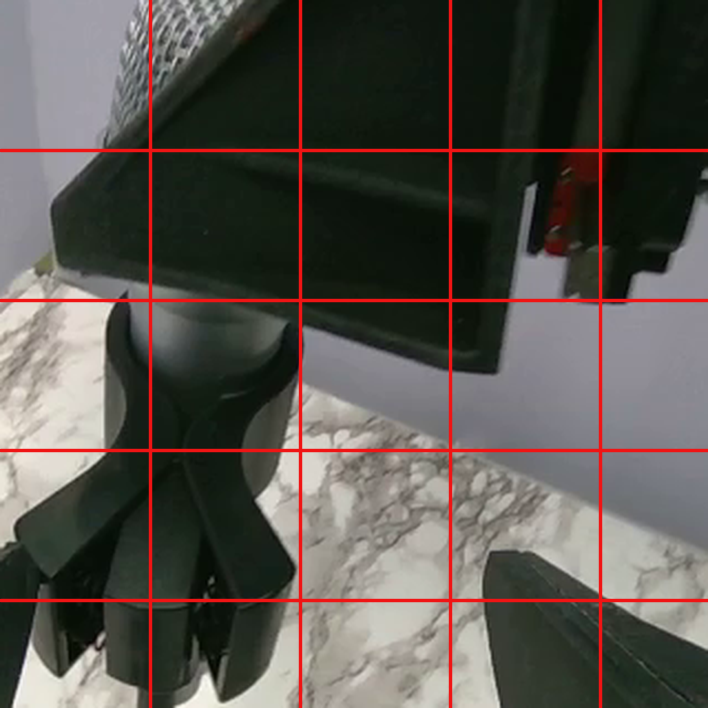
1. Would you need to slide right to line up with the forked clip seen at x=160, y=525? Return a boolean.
false
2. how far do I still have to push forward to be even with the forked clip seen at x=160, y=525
1.9 cm
